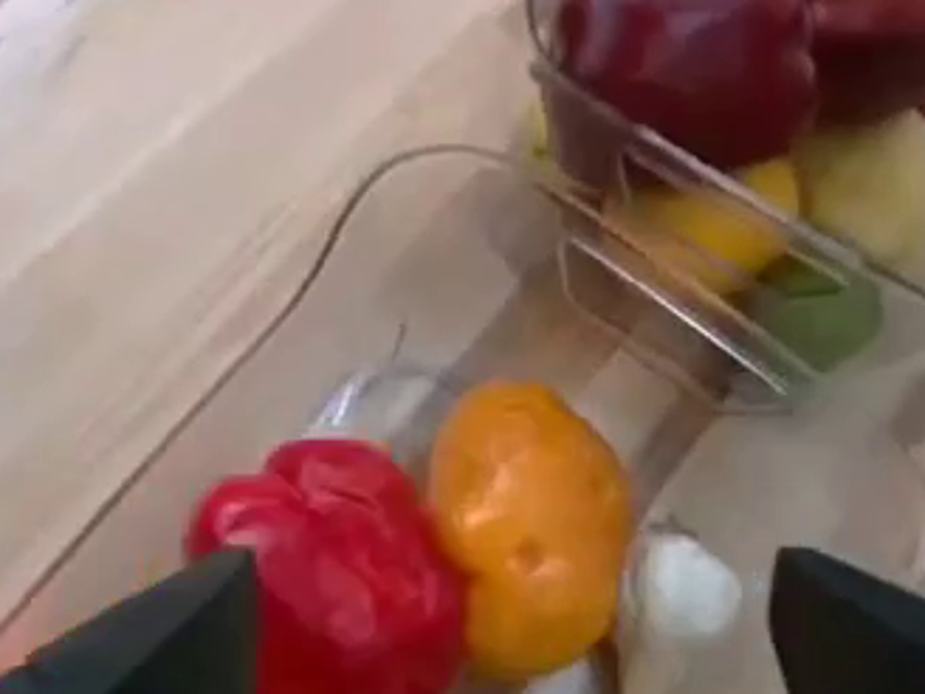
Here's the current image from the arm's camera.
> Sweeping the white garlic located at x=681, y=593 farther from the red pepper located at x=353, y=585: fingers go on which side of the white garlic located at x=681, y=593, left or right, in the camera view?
Left.
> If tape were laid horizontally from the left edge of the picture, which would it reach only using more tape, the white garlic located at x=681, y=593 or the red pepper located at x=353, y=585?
The white garlic.
